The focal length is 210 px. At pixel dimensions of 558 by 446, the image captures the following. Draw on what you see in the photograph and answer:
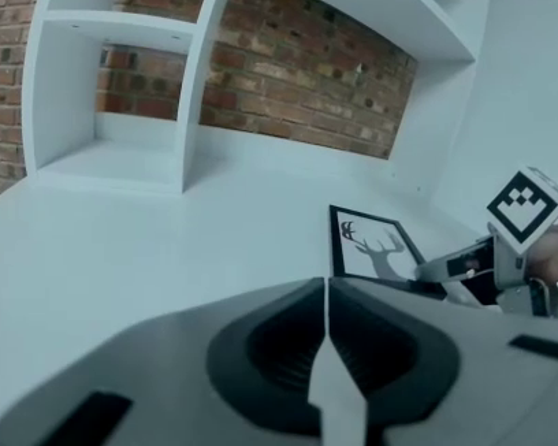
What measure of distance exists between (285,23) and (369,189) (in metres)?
0.57

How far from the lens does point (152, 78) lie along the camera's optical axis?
1.474 ft

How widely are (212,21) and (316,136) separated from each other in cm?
50.0

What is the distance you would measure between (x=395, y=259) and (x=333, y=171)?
0.45 metres

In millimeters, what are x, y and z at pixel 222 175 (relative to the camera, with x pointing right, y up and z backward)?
(-123, 97, -438)

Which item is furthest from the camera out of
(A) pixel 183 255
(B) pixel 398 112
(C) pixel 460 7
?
(B) pixel 398 112

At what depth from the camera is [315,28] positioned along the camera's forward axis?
451 mm

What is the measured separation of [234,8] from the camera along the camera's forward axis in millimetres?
384

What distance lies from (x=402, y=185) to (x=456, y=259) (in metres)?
0.58

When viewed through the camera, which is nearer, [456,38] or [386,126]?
[456,38]

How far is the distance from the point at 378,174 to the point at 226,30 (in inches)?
27.94

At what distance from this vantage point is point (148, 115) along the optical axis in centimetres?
50.2

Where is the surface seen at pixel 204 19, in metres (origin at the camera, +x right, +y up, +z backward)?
(-0.122, 0.268, -0.202)

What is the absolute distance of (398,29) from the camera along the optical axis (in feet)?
1.18

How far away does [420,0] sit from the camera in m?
0.21

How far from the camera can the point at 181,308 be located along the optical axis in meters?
0.18

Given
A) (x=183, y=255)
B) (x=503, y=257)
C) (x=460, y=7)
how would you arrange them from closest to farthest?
(x=503, y=257) → (x=183, y=255) → (x=460, y=7)

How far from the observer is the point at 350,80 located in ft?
1.89

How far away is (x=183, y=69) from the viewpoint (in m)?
0.46

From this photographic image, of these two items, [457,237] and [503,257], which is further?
[457,237]

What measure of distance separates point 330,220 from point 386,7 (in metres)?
0.55

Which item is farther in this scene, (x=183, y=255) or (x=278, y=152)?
(x=278, y=152)

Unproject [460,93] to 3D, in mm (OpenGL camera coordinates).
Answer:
(549, 383, -394)
